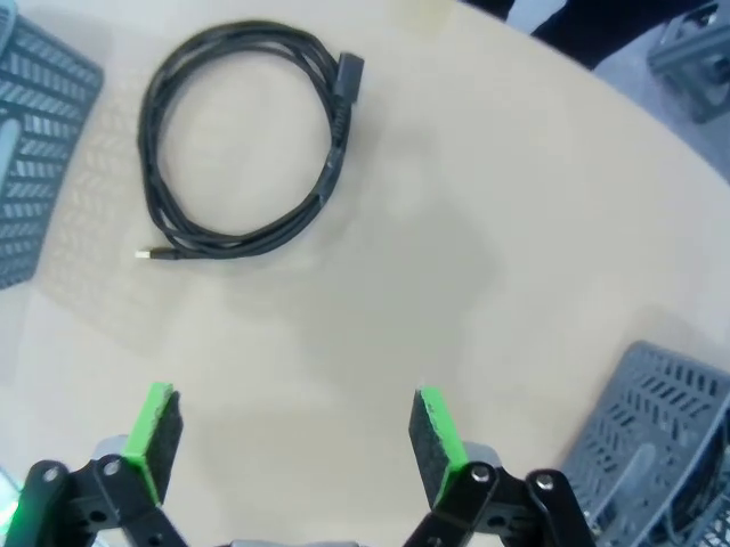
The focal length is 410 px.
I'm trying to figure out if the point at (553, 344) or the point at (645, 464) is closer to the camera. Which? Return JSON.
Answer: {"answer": "point at (645, 464)"}
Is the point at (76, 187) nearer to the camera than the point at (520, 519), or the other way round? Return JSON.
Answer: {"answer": "point at (520, 519)"}
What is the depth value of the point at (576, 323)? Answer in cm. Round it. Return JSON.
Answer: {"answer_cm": 28}
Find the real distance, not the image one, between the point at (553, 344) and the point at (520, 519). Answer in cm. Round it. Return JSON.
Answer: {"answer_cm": 23}
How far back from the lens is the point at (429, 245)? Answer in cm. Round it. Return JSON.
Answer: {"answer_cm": 28}
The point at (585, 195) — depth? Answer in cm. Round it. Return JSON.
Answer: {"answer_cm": 27}
